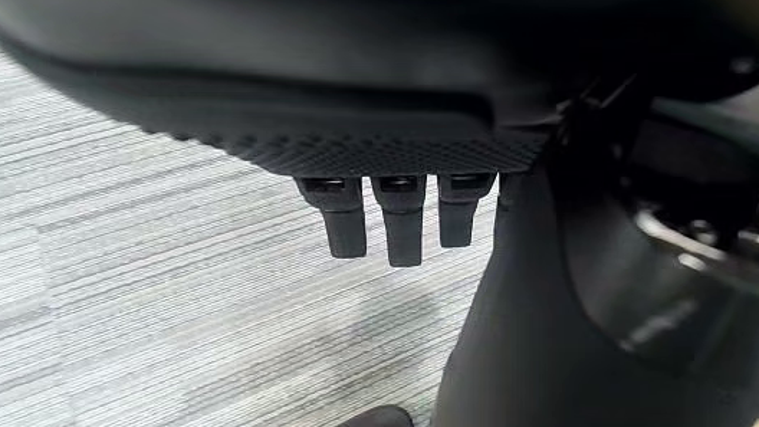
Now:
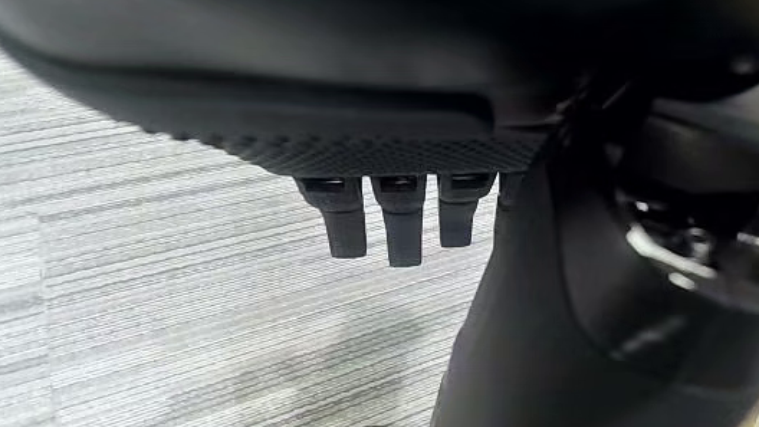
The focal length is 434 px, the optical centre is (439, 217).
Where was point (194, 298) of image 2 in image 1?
[199, 295]
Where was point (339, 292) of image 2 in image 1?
[342, 278]
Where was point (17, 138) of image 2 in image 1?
[7, 150]
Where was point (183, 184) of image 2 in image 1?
[176, 183]
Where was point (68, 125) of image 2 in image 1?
[56, 132]
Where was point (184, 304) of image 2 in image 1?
[190, 301]
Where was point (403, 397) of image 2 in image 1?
[413, 375]
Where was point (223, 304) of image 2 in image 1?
[228, 298]
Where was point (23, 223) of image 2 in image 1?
[23, 235]
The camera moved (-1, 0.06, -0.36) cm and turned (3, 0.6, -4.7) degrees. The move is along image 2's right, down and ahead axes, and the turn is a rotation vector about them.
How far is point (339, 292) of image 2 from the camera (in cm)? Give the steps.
In image 1: (342, 278)
Lens distortion: small
Without the rotation = (342, 278) rotated by (-3, -0.6, 4.7) degrees = (331, 293)
Shift in x = 331 - 339 = -8 px, too small to triangulate
Depth by eye ≈ 53.2 cm
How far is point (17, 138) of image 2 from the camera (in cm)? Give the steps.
In image 1: (7, 150)
Lens distortion: small
Without the rotation = (7, 150) rotated by (-3, -0.6, 4.7) degrees = (8, 137)
Shift in x = 8 - 17 = -9 px, too small to triangulate
Depth by eye ≈ 50.1 cm
